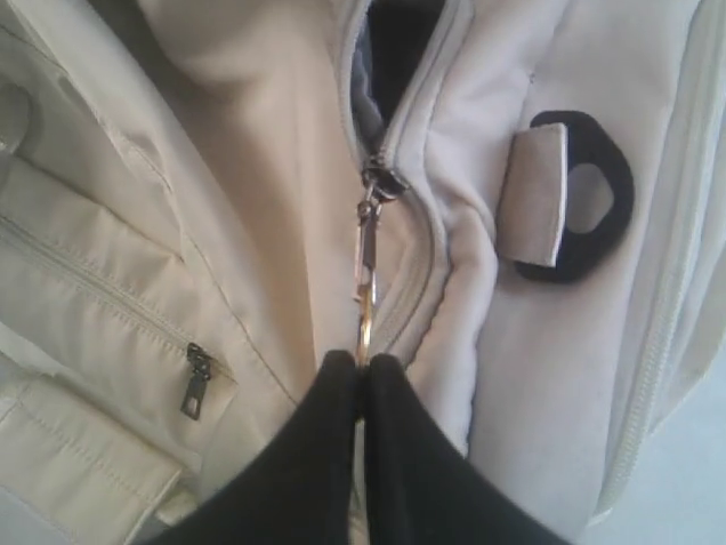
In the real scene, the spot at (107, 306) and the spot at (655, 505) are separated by 30.9 cm, point to point.
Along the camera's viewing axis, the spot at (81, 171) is 29.4 cm out.
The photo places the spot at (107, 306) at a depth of 29.0 cm.
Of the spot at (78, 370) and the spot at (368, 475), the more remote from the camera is the spot at (78, 370).
